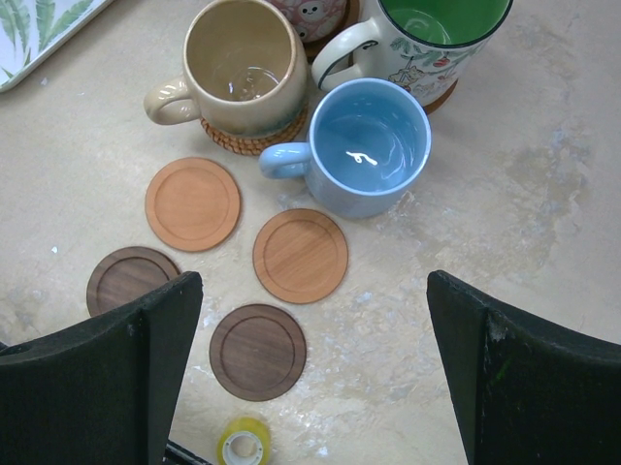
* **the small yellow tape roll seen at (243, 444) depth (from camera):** 34.8 centimeters
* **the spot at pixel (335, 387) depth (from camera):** 36.0 centimeters
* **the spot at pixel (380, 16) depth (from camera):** 26.3 centimeters
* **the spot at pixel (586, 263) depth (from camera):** 37.8 centimeters
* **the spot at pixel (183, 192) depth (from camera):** 36.2 centimeters
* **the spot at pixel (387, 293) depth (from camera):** 36.8 centimeters
